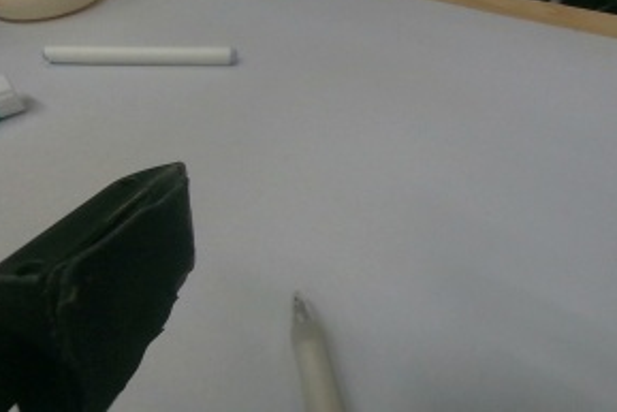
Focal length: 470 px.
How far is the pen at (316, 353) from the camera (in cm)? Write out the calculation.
Physical size ≈ 1.2 cm
Edge pixels: (295, 359), (328, 351)
Size in the image = √((328 - 295)² + (359 - 351)²) = 34 px
Depth = focal length · physical size / size in the image = 470 · 1.2 / 34 = 16.6 cm
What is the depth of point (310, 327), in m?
0.173
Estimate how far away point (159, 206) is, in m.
0.074
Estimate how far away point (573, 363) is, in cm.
16.9
